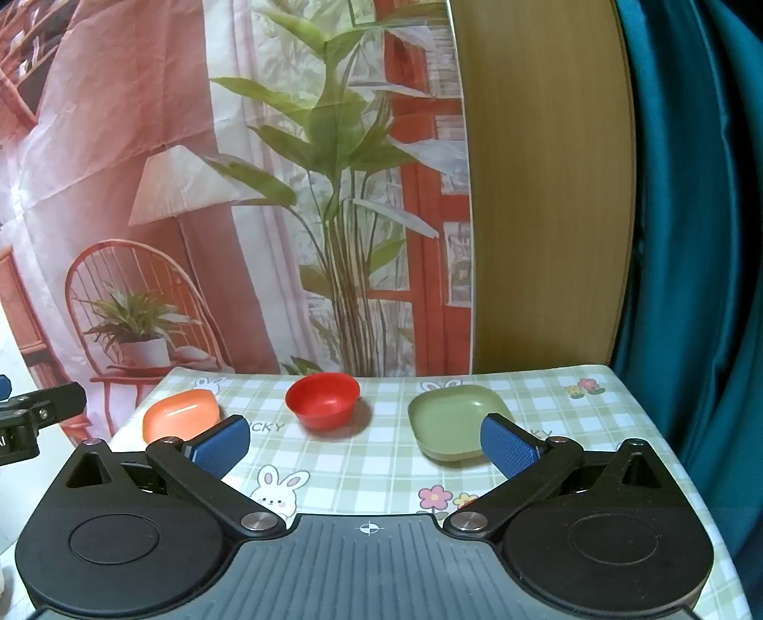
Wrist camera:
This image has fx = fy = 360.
Query: In the picture, is the orange plate at <186, 414> further left or further right than the red bowl at <322, 399>?
Result: left
Query: Going by the photo, to move the wooden board at <544, 67> to where the red bowl at <322, 399> is, would you go right or left?
Result: left
Query: To put the green plate at <446, 418> where the red bowl at <322, 399> is, should it go right or left in the photo?
Result: left
Query: width of the red bowl at <322, 399> more than 8.1 centimetres?
Result: yes
